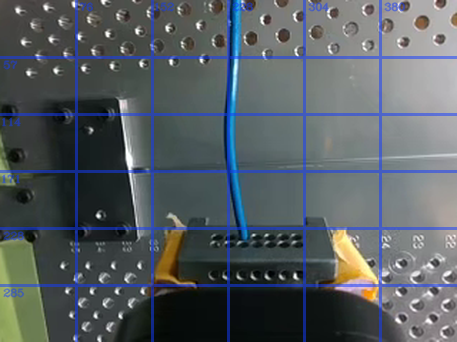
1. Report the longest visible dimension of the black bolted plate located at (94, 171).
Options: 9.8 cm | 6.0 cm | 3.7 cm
9.8 cm
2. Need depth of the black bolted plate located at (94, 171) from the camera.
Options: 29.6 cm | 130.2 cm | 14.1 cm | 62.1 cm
29.6 cm
